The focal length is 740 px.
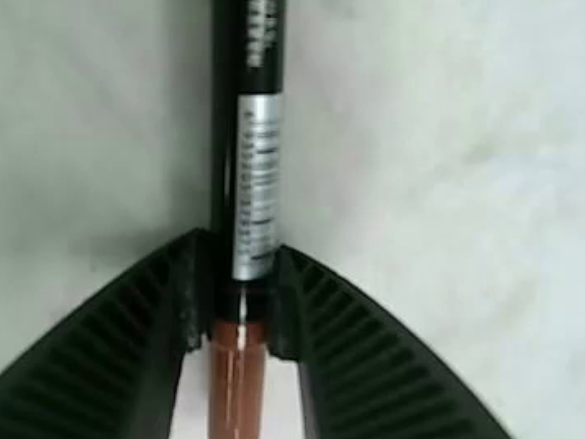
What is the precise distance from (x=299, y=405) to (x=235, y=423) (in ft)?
0.051

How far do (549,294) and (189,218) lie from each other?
0.066 metres

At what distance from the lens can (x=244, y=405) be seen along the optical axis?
0.422ft

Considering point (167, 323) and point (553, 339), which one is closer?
point (167, 323)

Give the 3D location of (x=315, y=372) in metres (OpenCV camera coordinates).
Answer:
(0.003, 0.020, 0.099)

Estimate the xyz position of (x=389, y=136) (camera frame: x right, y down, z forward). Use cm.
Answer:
(1.6, -1.4, 12.2)

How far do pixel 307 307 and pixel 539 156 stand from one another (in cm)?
5.0

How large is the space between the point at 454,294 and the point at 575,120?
0.119 ft

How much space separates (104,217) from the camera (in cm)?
12.4

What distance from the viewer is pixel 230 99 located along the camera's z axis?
0.112 metres

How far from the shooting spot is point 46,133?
11.7 centimetres

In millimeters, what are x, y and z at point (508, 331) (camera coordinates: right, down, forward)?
(39, 20, 137)

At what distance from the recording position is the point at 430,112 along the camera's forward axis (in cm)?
12.2

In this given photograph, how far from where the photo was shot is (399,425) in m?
0.090

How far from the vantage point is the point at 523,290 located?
0.135 m

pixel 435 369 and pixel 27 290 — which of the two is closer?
pixel 435 369

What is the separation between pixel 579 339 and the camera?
0.457 ft

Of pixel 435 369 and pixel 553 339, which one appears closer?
pixel 435 369

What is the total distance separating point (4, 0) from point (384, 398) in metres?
0.078

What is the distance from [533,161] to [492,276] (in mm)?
21

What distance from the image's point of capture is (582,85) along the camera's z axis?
0.404 ft
